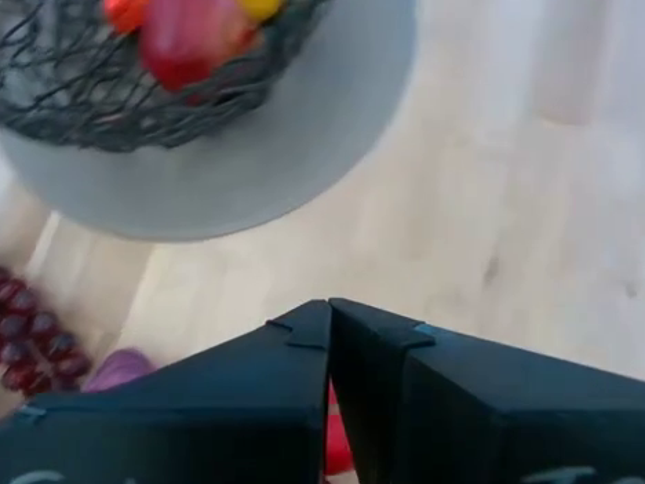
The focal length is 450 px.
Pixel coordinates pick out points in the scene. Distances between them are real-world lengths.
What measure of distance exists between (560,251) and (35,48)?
459mm

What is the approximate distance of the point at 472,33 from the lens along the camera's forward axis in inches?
14.82

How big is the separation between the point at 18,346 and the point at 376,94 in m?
0.32

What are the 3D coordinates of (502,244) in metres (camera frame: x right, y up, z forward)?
(0.127, -0.002, 0.329)

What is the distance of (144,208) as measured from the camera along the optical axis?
34.0 centimetres

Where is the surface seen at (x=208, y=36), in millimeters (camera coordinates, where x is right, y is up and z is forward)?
(-75, 135, 289)

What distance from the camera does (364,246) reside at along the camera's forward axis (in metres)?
0.33

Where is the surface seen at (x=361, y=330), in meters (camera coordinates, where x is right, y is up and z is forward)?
(0.007, -0.016, 0.080)

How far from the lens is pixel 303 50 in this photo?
376 millimetres

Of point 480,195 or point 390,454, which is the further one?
point 480,195

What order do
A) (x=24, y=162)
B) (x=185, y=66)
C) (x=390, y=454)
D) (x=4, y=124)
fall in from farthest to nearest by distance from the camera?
1. (x=24, y=162)
2. (x=185, y=66)
3. (x=4, y=124)
4. (x=390, y=454)

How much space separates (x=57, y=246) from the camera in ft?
1.10

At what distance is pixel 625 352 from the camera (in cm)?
30.9

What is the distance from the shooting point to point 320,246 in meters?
0.33

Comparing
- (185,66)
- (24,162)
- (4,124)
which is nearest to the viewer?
(4,124)

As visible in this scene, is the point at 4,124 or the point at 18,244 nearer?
the point at 4,124

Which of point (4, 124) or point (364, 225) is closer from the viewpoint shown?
point (4, 124)

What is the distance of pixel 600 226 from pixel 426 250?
0.401 ft

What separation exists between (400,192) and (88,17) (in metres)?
0.32

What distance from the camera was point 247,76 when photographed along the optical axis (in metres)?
0.27

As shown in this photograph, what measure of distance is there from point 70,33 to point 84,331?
26.8 cm

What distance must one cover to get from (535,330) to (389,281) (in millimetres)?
102

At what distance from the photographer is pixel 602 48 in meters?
0.37
